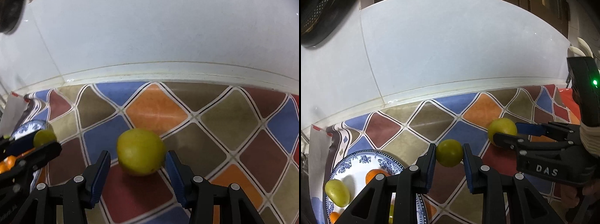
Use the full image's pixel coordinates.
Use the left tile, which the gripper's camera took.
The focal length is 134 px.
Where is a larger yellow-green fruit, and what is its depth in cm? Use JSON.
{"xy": [141, 151], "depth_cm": 11.1}
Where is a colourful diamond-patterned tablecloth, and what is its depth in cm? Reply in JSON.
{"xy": [212, 124], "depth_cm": 15.5}
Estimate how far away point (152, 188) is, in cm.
12.5
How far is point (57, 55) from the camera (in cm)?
20.5
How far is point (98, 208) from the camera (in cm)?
11.8
